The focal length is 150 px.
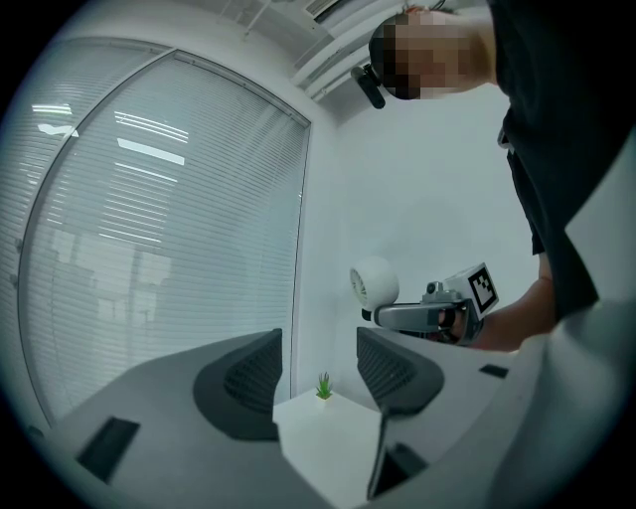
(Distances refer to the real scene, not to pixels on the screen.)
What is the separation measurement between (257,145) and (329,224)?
1.798ft

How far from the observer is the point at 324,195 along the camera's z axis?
830 millimetres

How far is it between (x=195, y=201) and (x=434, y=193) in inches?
36.30

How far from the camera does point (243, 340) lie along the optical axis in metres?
0.073

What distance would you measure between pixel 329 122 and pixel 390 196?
0.951 meters

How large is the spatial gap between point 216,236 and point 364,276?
1.652 feet

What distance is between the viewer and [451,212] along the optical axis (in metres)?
0.461

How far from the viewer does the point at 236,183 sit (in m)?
0.522

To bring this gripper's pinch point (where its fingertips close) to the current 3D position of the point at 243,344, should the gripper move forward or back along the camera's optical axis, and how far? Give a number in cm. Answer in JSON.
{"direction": "back", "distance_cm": 4.1}

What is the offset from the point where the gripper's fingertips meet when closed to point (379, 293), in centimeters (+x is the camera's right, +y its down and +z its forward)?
(6.5, -0.5, 6.1)

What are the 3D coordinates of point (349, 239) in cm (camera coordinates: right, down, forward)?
(16.4, -7.9, 78.4)

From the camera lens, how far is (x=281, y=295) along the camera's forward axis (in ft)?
1.970

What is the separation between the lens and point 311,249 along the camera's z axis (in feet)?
2.332

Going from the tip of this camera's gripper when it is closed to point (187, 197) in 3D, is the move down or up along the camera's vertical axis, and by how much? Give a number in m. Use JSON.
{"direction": "up", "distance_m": 0.244}

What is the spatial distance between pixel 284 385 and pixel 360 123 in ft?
5.498

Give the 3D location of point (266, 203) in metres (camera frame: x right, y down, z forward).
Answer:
(-0.222, -0.219, 0.609)

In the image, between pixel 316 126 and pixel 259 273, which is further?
pixel 316 126

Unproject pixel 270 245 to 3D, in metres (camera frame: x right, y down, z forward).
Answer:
(-0.196, -0.037, 0.600)

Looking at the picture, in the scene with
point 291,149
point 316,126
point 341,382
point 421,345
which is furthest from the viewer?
point 316,126

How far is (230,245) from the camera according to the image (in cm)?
48.8

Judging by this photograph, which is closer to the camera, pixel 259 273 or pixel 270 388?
pixel 270 388

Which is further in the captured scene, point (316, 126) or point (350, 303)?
point (316, 126)

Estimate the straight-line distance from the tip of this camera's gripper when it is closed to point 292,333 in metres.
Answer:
0.580

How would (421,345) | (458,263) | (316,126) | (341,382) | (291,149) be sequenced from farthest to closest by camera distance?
(316,126), (291,149), (341,382), (458,263), (421,345)

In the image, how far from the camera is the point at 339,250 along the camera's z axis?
819 mm

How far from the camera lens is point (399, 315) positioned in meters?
0.152

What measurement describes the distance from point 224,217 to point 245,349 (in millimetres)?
548
